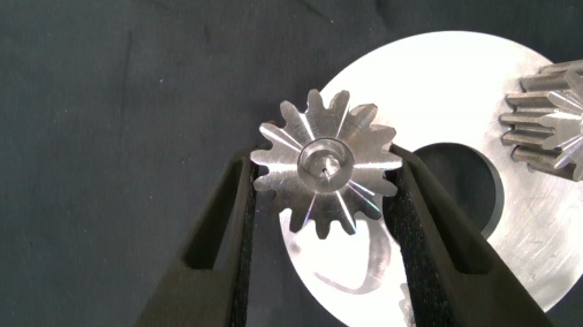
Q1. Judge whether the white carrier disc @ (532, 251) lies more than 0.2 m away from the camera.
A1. no

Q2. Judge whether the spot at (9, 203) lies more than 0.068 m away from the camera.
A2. yes

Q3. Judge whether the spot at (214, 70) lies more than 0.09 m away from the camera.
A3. yes

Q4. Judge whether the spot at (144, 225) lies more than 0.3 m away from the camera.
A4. no

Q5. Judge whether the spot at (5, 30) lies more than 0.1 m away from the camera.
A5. yes

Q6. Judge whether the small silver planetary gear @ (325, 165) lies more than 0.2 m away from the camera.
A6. no

